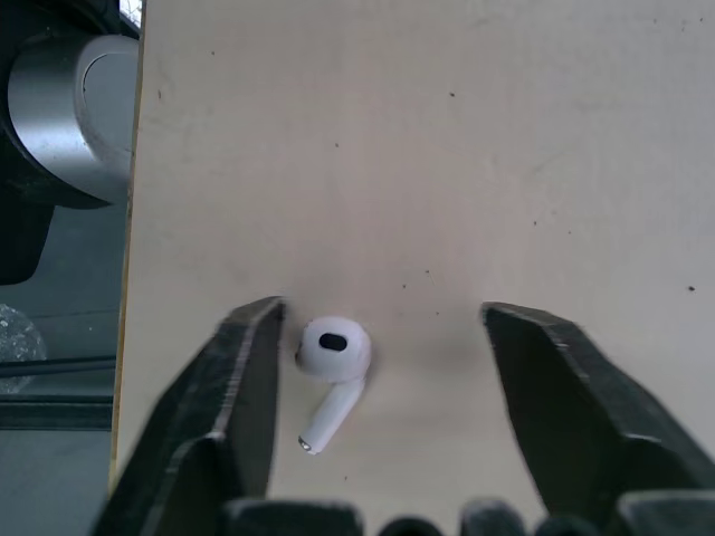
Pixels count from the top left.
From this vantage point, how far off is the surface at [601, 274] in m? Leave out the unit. 0.104
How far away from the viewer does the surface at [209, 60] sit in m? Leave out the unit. 0.103
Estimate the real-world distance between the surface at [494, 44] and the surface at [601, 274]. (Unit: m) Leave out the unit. 0.061
